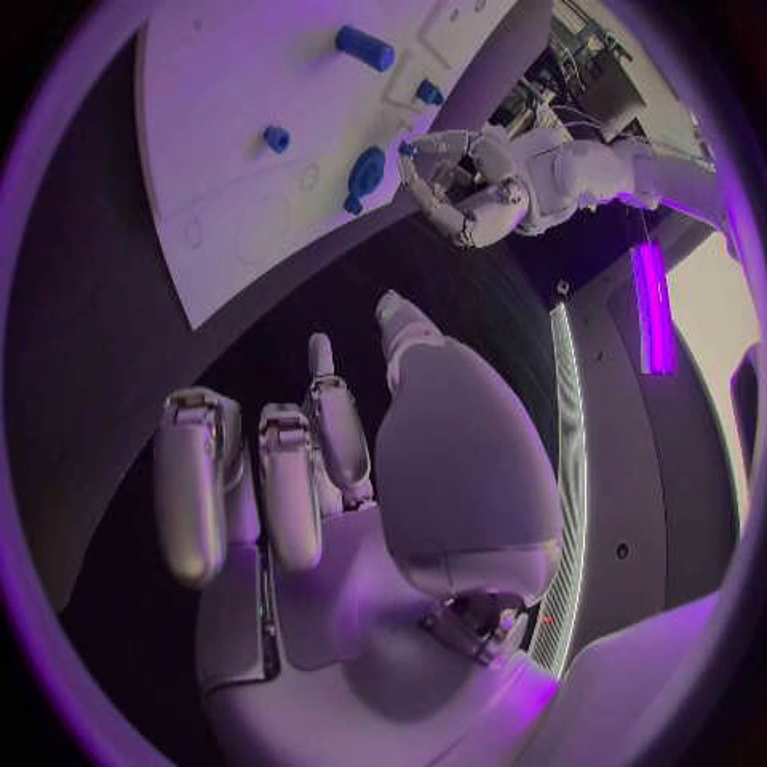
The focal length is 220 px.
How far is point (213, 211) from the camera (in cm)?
10.9
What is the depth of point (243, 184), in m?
0.116
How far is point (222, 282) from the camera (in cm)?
16.4
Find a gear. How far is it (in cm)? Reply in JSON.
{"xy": [366, 170], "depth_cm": 21.7}
